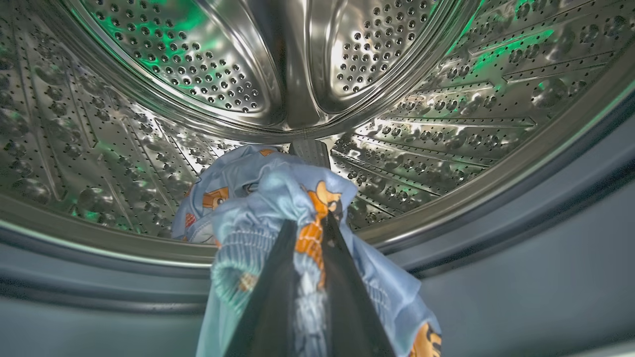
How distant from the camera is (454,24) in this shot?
0.886 ft
